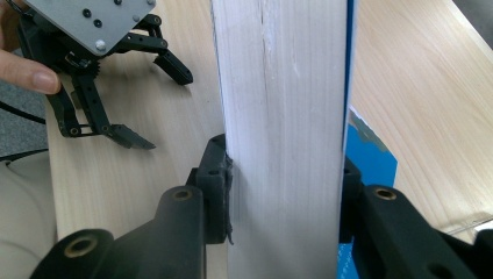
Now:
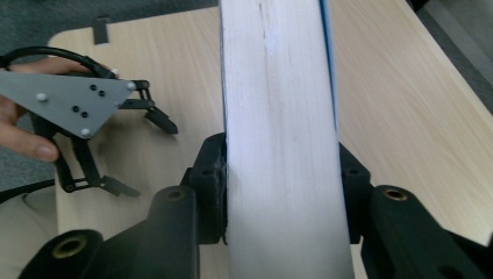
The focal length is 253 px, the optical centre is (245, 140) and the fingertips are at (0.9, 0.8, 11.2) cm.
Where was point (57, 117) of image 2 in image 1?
[65, 21]
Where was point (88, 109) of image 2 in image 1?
[102, 18]
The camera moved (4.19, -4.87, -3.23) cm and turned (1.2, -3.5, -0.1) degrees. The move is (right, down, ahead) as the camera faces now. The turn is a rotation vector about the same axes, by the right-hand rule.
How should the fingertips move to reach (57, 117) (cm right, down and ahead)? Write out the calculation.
Match in image 1: (65, 21)
Lens distortion: small
Corrected for the turn = (65, 21) rotated by (-1.2, 3.5, 0.1) degrees = (89, 32)
Shift in y = 32 - 117 = -85 px
Pixels from centre = 32 - 140 = -108 px
Depth = (focal length * move down - pixels from centre * move ahead) / shift = (253 * (-4.87) - (-108) * (-3.23)) / (-85) = (-1232.11 - 348.84) / (-85) = -1580.95 / (-85) = 18.6 cm
Right of the camera ~ -14.0 cm
Down from the camera ~ -1.6 cm
From the fingertips = (right, down, depth) - fingertips = (-14.0, -1.6, 18.6) - (0.9, 0.8, 11.2) = (-14.9, -2.4, 7.4) cm
Would closing now pinch that exact spot? no
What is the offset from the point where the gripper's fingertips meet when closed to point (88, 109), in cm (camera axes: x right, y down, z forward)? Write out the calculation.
Match in image 1: (102, 18)
Lens distortion: small
Corrected for the turn = (102, 18) rotated by (-1.2, 3.5, 0.1) degrees = (123, 28)
Shift in y = 28 - 109 = -81 px
Pixels from centre = 28 - 140 = -112 px
Depth = (focal length * move down - pixels from centre * move ahead) / shift = (253 * (-4.87) - (-112) * (-3.23)) / (-81) = (-1232.11 - 361.76) / (-81) = -1593.87 / (-81) = 19.7 cm
Right of the camera = (x - centre x) * depth / focal length = (88 - 245) * 19.7 / 253 = -12.2 cm
Down from the camera = (y - centre y) * depth / focal length = (109 - 140) * 19.7 / 253 = -2.4 cm
From the fingertips = (right, down, depth) - fingertips = (-12.2, -2.4, 19.7) - (0.9, 0.8, 11.2) = (-13.1, -3.2, 8.5) cm
Would closing now pinch that exact spot? no
